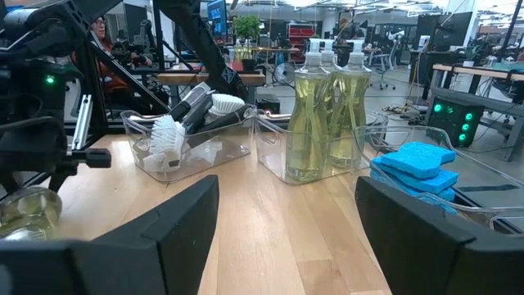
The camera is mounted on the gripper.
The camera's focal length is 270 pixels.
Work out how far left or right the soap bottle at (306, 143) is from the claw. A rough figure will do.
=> It comes to 3 inches right.
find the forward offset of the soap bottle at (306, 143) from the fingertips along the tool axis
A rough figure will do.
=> Around 14 inches forward.
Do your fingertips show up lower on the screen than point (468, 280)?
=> No.
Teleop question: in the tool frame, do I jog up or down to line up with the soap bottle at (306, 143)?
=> Move down.
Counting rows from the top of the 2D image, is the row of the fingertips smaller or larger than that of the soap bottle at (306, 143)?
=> The row number is larger for the fingertips.
